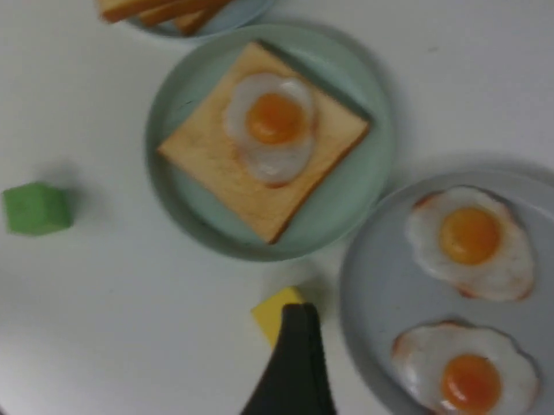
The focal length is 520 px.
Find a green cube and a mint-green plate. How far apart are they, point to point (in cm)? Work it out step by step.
Green cube: pixel (36, 208), depth ≈ 40.6 cm
Mint-green plate: pixel (333, 211), depth ≈ 39.1 cm
Offset in the image plane ≈ 22.7 cm
Depth offset = 40.6 − 39.1 = 1.5 cm
Total distance = √(offset in the image plane² + depth offset²) = √(22.7² + 1.5²) = 22.7 cm
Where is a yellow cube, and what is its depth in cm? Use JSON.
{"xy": [267, 312], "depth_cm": 35.7}
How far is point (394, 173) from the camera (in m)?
0.388
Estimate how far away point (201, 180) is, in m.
0.399
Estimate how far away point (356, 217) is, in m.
0.373
